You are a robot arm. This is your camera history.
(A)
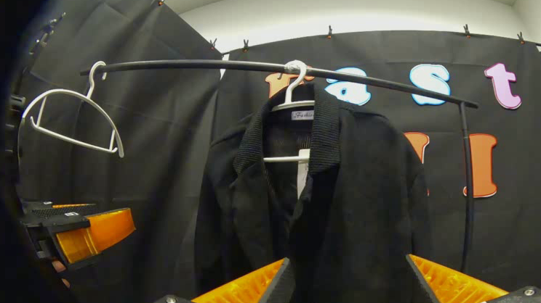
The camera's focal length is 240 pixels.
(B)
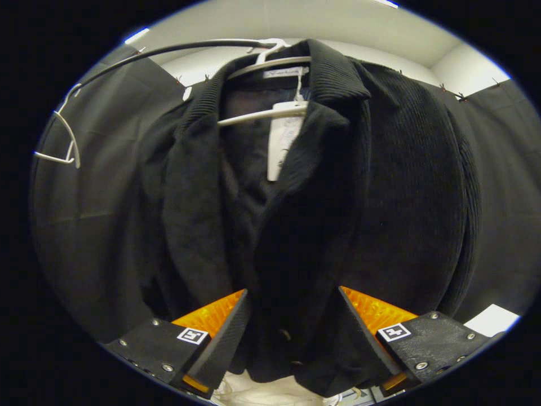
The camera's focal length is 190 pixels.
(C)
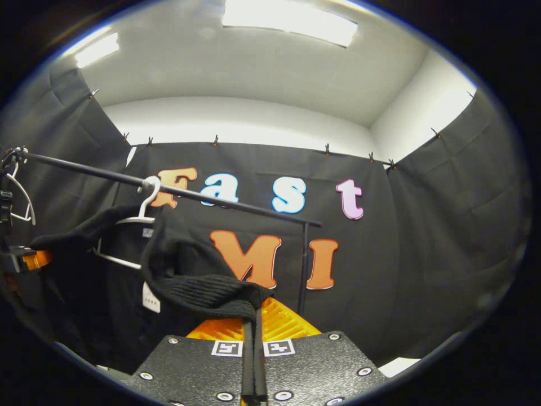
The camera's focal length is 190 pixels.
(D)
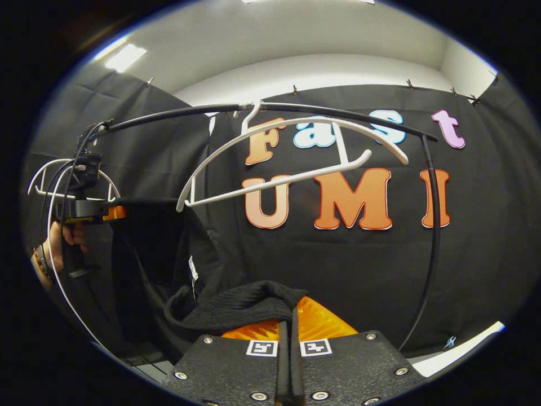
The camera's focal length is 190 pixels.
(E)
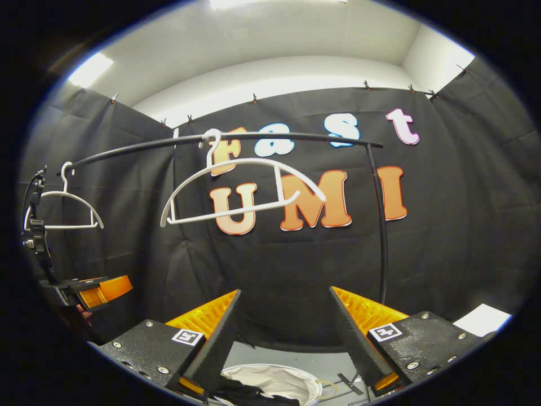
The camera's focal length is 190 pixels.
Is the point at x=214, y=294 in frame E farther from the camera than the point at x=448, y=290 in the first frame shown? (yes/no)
yes

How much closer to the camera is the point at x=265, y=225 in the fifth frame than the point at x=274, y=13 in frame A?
58.8 cm

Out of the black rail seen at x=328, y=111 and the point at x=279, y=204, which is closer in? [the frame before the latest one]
the black rail seen at x=328, y=111

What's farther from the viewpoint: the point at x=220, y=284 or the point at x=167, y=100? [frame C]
the point at x=167, y=100

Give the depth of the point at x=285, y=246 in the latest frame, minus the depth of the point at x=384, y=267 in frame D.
27.1 cm

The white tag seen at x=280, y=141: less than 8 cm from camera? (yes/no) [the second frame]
no

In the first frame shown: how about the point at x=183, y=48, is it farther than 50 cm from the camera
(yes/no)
yes

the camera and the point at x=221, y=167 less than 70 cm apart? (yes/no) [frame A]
yes

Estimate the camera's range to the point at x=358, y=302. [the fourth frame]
66.2 cm

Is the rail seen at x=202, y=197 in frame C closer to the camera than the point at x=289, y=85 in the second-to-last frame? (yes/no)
yes

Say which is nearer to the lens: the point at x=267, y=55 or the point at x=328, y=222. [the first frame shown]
the point at x=328, y=222

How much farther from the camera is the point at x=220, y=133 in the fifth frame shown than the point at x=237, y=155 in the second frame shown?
15.7 cm

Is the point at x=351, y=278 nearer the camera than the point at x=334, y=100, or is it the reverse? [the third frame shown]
the point at x=351, y=278

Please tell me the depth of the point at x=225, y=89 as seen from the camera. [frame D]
143.0 cm

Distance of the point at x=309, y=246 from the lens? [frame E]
88.2 cm

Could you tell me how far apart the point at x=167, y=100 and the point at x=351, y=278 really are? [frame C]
282.8 cm

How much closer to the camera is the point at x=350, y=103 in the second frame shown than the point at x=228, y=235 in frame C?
82.8 cm

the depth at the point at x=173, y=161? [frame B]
12.8 cm

